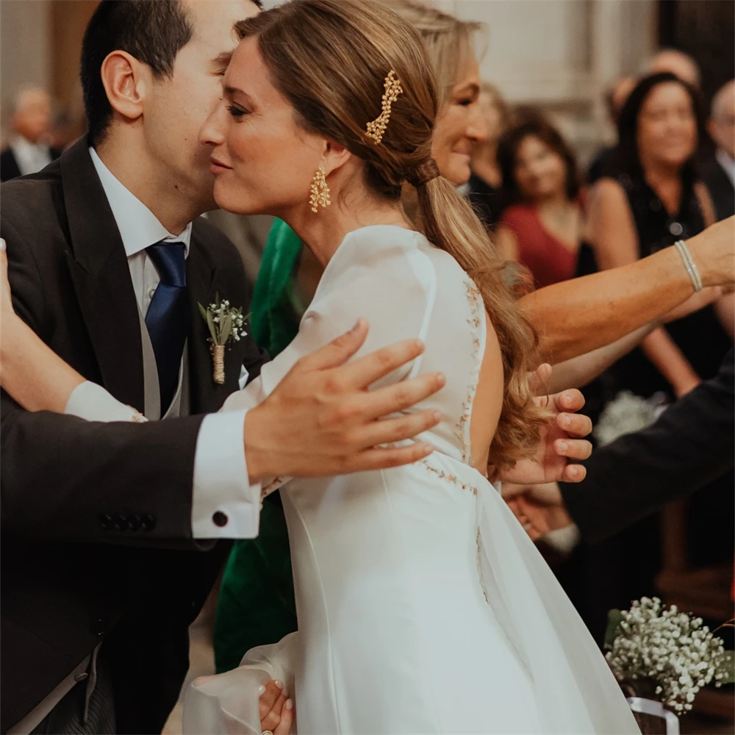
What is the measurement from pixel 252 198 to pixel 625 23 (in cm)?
802

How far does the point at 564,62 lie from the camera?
8914 mm

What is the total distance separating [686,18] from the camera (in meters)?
9.42

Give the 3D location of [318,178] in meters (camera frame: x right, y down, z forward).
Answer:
(-0.08, -0.33, 1.92)

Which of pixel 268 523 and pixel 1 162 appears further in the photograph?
pixel 1 162

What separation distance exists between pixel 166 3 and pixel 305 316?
0.92m

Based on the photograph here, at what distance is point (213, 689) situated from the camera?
1.92 metres

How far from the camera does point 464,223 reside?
6.81ft

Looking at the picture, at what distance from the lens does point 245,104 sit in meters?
1.92

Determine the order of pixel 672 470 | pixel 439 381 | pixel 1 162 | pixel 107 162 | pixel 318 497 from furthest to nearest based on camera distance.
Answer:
pixel 1 162
pixel 672 470
pixel 107 162
pixel 318 497
pixel 439 381

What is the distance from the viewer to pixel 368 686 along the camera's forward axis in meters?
1.79

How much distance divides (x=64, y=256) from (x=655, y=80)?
4.07 meters

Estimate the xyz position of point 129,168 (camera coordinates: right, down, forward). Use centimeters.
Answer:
(-49, -41, 230)

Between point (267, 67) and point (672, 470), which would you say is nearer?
point (267, 67)

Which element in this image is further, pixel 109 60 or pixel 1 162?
pixel 1 162

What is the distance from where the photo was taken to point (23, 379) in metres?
1.80

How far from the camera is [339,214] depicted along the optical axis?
197 centimetres

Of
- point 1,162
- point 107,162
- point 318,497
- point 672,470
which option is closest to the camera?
point 318,497

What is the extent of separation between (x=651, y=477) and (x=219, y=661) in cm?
119

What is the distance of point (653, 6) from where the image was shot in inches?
372

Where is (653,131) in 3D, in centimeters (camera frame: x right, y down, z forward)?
(134, -110, 518)

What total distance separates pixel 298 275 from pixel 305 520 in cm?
97

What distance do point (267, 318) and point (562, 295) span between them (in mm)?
800
